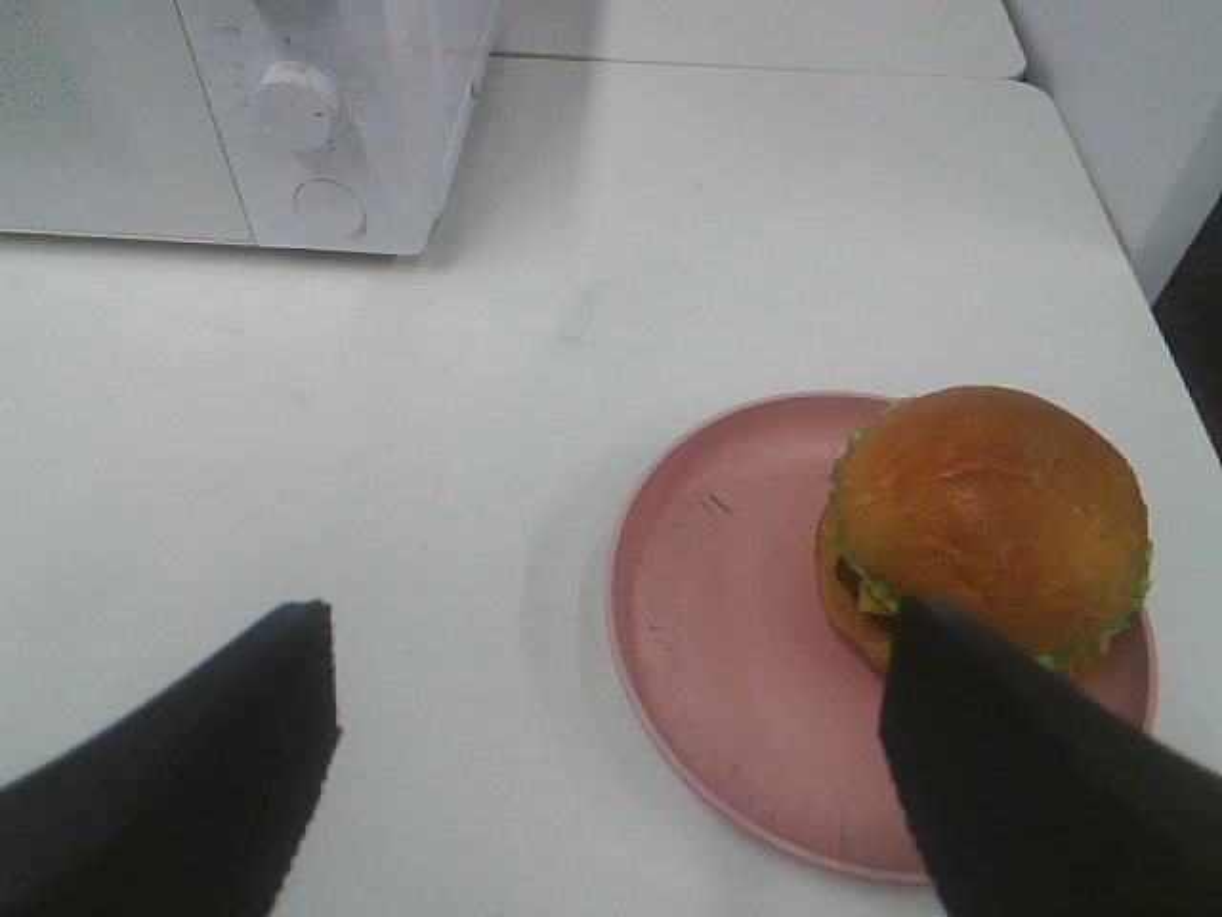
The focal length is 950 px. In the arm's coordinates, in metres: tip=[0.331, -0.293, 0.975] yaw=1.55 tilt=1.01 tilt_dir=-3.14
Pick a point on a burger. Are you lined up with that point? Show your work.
Burger: at (988, 516)
Spot straight below the gripper: below the image
Gap right in the image ≈ 0.122 m
Gap up in the image ≈ 0.116 m
Image right, in the arm's axes = (cos(yaw), sin(yaw)) = (cos(1.55), sin(1.55)) = (0.021, 1.000)
Image up, in the arm's axes = (-sin(yaw), cos(yaw)) = (-1.000, 0.021)
Move = gap right × image right + gap up × image up = 0.122 × (0.021, 1.000) + 0.116 × (-1.000, 0.021) = (-0.113, 0.124) m
Target = tip + move = (0.331, -0.293) + (-0.113, 0.124) = (0.218, -0.169) m
Length of the move = √((-0.113)² + 0.124²) = 0.168 m
Lined up (within 0.02 m)? 0.168 ≥ 0.02, so no
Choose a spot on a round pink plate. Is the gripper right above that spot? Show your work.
Round pink plate: at (736, 652)
Spot straight below the gripper: below the image
Gap right in the image ≈ 0.048 m
Gap up in the image ≈ 0.111 m
Image right, in the arm's axes = (cos(yaw), sin(yaw)) = (cos(1.55), sin(1.55)) = (0.021, 1.000)
Image up, in the arm's axes = (-sin(yaw), cos(yaw)) = (-1.000, 0.021)
Move = gap right × image right + gap up × image up = 0.048 × (0.021, 1.000) + 0.111 × (-1.000, 0.021) = (-0.110, 0.050) m
Target = tip + move = (0.331, -0.293) + (-0.110, 0.050) = (0.221, -0.243) m
Length of the move = √((-0.110)² + 0.050²) = 0.121 m
Lined up (within 0.02 m)? 0.121 ≥ 0.02, so no
